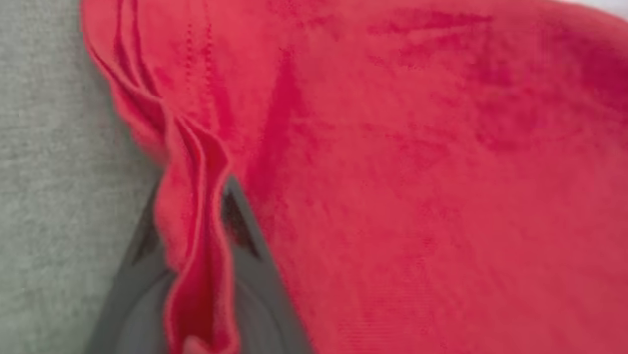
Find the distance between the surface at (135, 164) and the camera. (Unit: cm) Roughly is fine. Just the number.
10

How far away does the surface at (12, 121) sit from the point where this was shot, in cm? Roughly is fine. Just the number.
10

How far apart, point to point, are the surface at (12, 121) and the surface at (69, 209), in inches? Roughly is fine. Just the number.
1

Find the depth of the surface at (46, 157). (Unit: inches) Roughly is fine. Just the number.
4

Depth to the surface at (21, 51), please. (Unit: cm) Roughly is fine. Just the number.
11

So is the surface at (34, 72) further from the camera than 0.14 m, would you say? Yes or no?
No

